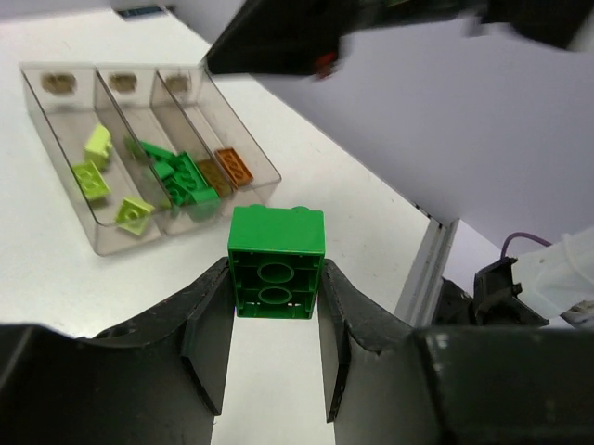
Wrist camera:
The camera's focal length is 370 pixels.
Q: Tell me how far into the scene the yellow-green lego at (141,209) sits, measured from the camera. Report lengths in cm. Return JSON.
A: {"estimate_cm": 40.0}
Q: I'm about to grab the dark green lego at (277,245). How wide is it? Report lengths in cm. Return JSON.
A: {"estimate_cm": 3.1}
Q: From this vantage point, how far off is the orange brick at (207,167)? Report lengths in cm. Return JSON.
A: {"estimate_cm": 47.1}
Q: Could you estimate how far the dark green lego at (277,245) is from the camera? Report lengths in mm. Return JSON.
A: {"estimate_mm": 118}
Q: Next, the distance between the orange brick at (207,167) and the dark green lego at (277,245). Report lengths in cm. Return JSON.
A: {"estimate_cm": 37.7}
